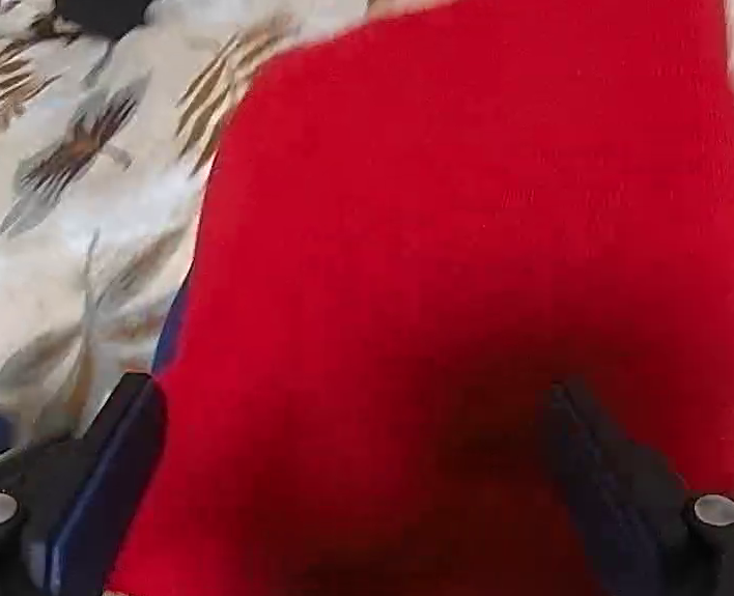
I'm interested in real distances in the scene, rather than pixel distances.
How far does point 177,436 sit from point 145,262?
15.2 centimetres

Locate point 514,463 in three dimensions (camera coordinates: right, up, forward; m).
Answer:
(0.035, -0.040, 0.145)

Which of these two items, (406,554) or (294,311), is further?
(294,311)

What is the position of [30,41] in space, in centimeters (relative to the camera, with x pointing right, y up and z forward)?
(-35.3, 25.8, 56.0)

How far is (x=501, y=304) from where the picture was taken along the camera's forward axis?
0.164m

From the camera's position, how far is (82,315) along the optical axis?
322 mm

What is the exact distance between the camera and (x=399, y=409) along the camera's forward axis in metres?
0.164

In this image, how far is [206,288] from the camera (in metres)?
0.215

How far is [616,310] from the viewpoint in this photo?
0.148 m

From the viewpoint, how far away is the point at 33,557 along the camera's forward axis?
0.068m

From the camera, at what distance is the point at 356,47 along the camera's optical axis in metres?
0.250

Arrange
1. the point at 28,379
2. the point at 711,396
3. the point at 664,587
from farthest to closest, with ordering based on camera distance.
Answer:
the point at 28,379 → the point at 711,396 → the point at 664,587

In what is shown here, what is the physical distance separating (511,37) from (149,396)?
0.177m

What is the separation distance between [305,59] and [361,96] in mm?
47

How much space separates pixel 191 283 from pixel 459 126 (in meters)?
0.108

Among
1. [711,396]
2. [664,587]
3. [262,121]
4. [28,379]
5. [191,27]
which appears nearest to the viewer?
[664,587]

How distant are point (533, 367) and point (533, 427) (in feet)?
0.050

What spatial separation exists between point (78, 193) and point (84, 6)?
24.6cm

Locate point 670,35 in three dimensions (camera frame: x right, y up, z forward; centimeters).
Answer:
(10.1, 8.3, 17.9)

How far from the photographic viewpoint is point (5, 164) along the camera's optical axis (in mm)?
478

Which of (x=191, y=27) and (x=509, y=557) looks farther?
(x=191, y=27)

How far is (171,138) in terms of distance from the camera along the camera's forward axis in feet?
1.205

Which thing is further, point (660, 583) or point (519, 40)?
point (519, 40)
